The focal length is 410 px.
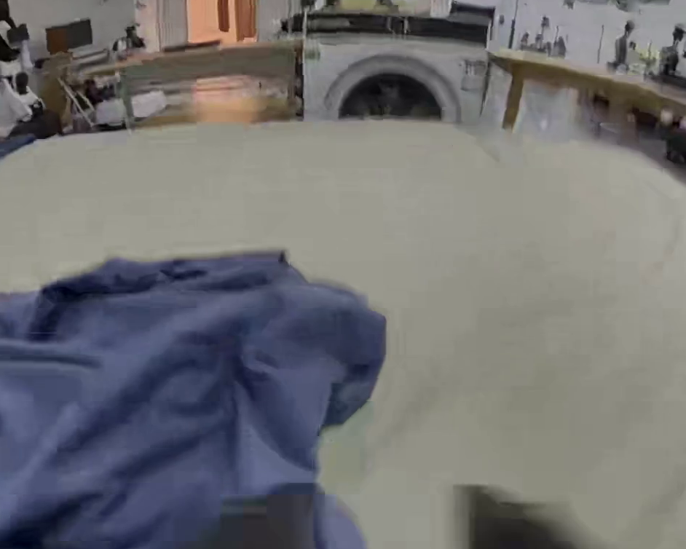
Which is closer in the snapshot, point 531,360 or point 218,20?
point 531,360

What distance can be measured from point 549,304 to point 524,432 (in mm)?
144

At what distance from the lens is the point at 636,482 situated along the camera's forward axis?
0.180 metres

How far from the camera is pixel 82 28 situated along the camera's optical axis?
411.1cm

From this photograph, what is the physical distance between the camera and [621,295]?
1.106 feet

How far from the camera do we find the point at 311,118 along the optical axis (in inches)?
52.78

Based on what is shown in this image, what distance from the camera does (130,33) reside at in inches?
120.45

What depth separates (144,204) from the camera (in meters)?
0.509

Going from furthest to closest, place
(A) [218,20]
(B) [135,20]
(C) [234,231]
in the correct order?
(A) [218,20]
(B) [135,20]
(C) [234,231]

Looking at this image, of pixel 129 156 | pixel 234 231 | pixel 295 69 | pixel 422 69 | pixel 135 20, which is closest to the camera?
pixel 234 231

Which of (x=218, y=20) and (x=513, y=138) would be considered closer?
(x=513, y=138)

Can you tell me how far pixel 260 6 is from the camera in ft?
17.065

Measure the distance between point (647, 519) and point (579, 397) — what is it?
0.096m

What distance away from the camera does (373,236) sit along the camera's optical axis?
422 mm

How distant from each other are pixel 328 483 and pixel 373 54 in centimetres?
127.9

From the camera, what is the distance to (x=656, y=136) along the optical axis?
132.39 inches

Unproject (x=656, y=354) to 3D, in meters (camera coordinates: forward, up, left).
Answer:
(0.268, -0.061, -0.255)

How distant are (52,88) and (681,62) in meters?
6.905

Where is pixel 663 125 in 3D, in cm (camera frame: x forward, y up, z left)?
(321.6, 161.5, -321.1)

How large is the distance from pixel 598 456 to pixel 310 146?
25.46 inches

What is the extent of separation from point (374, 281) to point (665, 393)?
10.00 inches

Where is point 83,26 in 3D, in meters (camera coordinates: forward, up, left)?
(4.127, 3.244, 3.413)

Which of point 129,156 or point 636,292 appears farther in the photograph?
point 129,156
